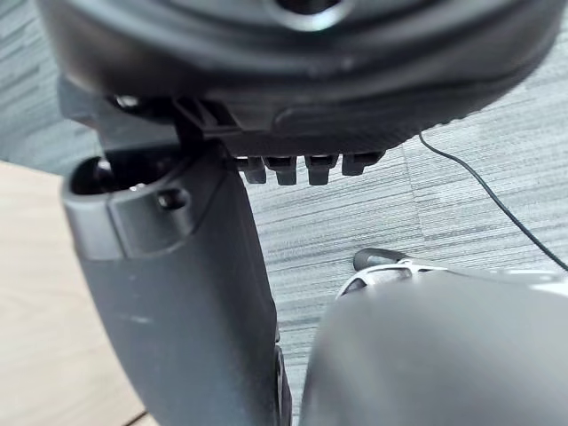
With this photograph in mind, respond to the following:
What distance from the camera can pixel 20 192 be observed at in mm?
394

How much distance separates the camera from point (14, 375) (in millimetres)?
334

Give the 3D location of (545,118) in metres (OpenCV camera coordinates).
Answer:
(0.507, -0.194, 0.523)

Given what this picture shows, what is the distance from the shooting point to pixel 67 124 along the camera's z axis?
85.9cm

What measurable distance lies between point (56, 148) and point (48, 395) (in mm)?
796

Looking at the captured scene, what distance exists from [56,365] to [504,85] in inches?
22.33

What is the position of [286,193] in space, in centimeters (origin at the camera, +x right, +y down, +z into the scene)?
(-0.8, -5.6, 64.4)

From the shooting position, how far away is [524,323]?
0.511ft

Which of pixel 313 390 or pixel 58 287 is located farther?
pixel 58 287

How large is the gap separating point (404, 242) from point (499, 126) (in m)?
0.303

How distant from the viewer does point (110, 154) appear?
0.166ft

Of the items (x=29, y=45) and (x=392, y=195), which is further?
(x=29, y=45)

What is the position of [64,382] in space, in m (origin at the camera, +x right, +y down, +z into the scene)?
(-0.337, 0.248, 0.392)

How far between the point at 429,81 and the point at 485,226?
0.603 meters

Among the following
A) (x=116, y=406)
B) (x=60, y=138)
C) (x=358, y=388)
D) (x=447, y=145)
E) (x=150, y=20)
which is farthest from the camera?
(x=60, y=138)

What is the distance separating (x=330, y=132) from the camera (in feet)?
0.204

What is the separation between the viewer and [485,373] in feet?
0.310

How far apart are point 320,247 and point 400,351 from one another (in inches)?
19.03

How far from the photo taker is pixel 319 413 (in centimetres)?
12.9

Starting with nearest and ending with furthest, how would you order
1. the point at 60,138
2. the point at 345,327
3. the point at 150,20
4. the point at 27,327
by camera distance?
the point at 150,20 → the point at 345,327 → the point at 27,327 → the point at 60,138

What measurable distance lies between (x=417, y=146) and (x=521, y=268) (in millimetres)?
306

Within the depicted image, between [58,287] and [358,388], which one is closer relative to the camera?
[358,388]

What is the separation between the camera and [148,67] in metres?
0.042
